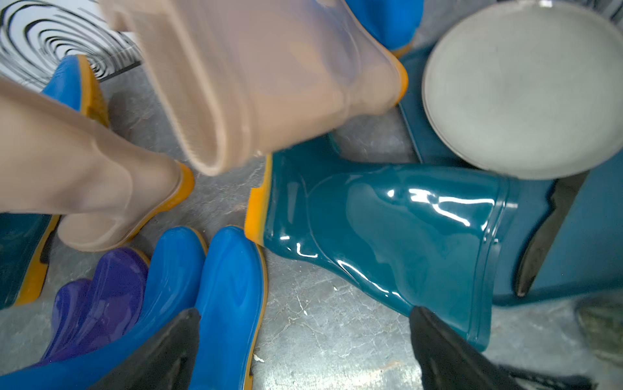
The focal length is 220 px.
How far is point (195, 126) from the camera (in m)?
0.11
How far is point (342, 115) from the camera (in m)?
0.17
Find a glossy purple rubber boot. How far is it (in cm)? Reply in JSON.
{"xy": [109, 313], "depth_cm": 29.6}
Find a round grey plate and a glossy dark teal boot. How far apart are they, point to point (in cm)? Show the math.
Round grey plate: pixel (522, 84), depth ~ 25.7 cm
Glossy dark teal boot: pixel (403, 228), depth ~ 23.7 cm
Offset across the image ~ 21.7 cm
Depth offset = 25.7 - 23.7 = 2.0 cm
Distance = sqrt(offset across the image**2 + depth offset**2) = sqrt(21.7**2 + 2.0**2) = 21.8 cm
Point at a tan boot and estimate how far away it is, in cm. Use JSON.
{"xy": [72, 169], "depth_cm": 22.0}
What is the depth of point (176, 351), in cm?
7.8
